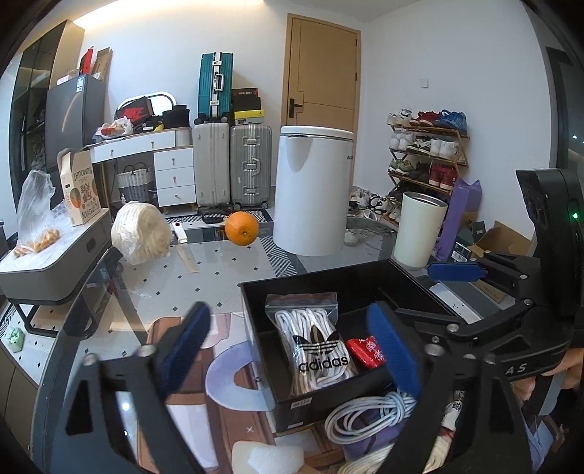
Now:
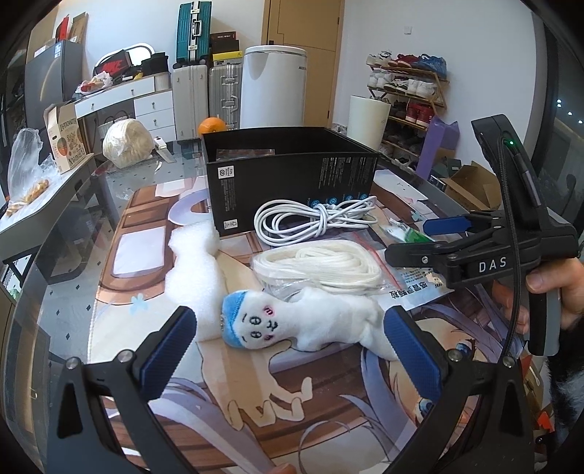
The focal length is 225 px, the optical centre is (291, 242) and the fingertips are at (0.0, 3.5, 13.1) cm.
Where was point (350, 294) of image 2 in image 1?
out of view
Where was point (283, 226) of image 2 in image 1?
[357, 423]
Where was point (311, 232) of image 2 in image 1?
[386, 424]
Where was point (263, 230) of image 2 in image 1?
[335, 433]
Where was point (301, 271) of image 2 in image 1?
out of view
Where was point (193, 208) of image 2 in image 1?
[236, 379]
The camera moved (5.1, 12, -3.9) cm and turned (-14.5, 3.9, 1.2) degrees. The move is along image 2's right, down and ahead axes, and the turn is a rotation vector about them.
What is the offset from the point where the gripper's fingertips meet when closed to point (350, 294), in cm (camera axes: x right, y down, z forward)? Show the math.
Same point in image 1: out of view, so can't triangulate
Estimated depth ≈ 14.0 cm
Right of the camera ≈ 3.9 cm
Down from the camera ≈ 3.4 cm
Offset = (right, down, depth) - fingertips = (3.9, 3.4, 14.0) - (0.0, 3.5, 13.1) = (3.9, -0.1, 0.9) cm
Between the fingers? maybe
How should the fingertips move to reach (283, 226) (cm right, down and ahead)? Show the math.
Same point in image 1: (357, 423)
Lens distortion: too large to triangulate
Estimated depth ≈ 21.1 cm
Right of the camera = (x - centre x) * depth / focal length = (283 - 291) * 21.1 / 225 = -0.8 cm
Down from the camera = (y - centre y) * depth / focal length = (226 - 242) * 21.1 / 225 = -1.5 cm
Offset = (right, down, depth) - fingertips = (-0.8, -1.5, 21.1) - (0.0, 3.5, 13.1) = (-0.8, -5.0, 8.0) cm
Between the fingers? no
